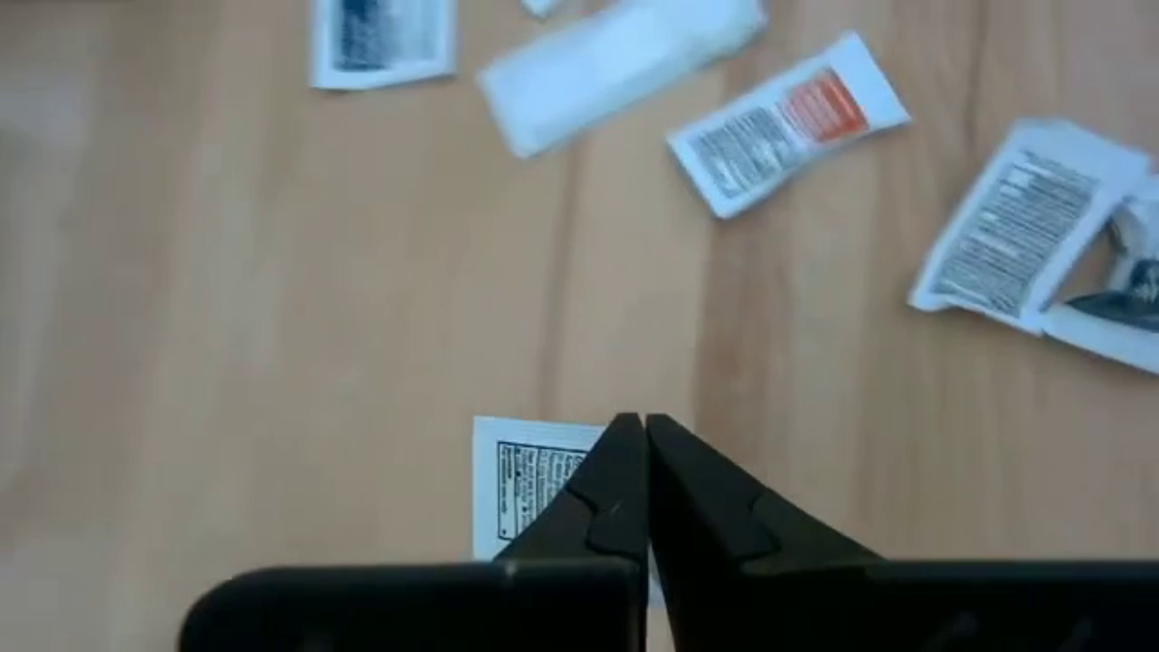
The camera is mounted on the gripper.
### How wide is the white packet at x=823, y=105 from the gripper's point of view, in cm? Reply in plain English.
The white packet at x=823, y=105 is roughly 2.8 centimetres across.

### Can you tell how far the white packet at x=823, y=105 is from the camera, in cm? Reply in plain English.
From the lens, the white packet at x=823, y=105 is about 17.2 centimetres away.

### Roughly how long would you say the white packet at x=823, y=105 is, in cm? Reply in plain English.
From one end to the other, the white packet at x=823, y=105 is roughly 6.3 centimetres.

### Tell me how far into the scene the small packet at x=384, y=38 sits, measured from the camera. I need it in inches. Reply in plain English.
From the viewpoint of this photo, the small packet at x=384, y=38 is 7.9 inches away.

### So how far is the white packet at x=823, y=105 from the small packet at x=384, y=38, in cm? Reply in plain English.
The direct distance between the white packet at x=823, y=105 and the small packet at x=384, y=38 works out to 14.6 centimetres.

